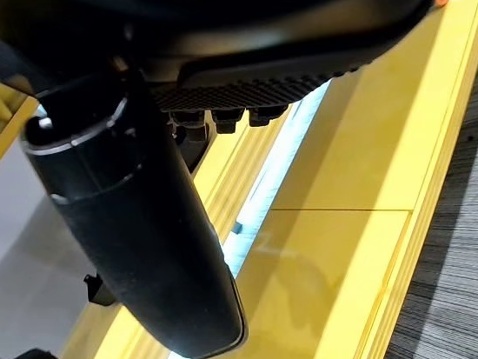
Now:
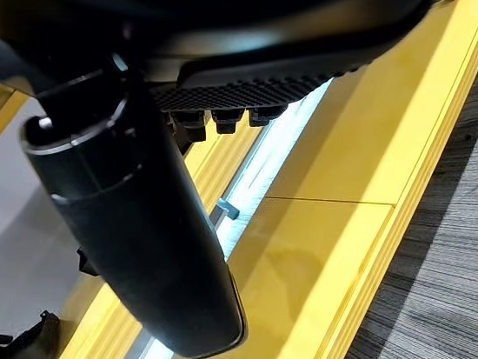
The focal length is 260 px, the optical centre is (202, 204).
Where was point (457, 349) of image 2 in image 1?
out of view
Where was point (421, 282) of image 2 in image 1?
[443, 288]
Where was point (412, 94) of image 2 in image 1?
[413, 98]
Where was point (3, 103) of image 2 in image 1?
[0, 131]
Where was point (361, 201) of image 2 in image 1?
[374, 208]
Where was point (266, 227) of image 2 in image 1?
[275, 241]
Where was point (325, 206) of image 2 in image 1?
[336, 216]
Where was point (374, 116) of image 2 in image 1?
[375, 122]
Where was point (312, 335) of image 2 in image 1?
[340, 357]
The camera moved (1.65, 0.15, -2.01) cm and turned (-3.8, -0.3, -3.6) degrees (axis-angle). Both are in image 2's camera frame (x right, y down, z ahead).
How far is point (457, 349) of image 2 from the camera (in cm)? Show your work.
In image 1: out of view, so can't triangulate
Depth ≈ 49.2 cm
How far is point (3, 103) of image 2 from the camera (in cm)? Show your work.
In image 1: (0, 131)
Lens distortion: small
Corrected for the turn = (0, 131) rotated by (3.8, 0.3, 3.6) degrees = (3, 99)
Disparity in y = 99 - 103 = -4 px, too small to triangulate
Depth ≈ 52.4 cm
